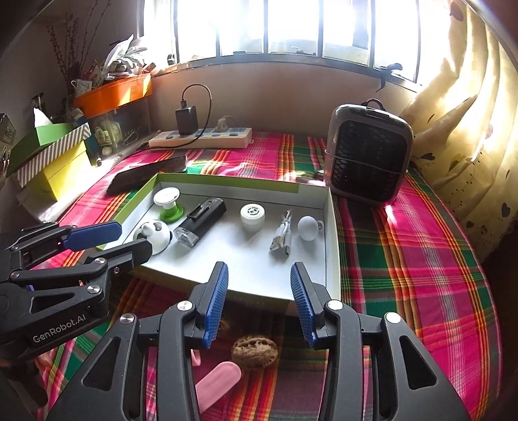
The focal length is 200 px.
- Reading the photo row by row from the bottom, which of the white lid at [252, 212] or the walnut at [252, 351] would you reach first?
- The walnut
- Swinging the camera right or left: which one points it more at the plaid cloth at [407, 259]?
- Right
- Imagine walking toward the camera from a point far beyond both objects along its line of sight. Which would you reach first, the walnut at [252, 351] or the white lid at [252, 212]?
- The white lid
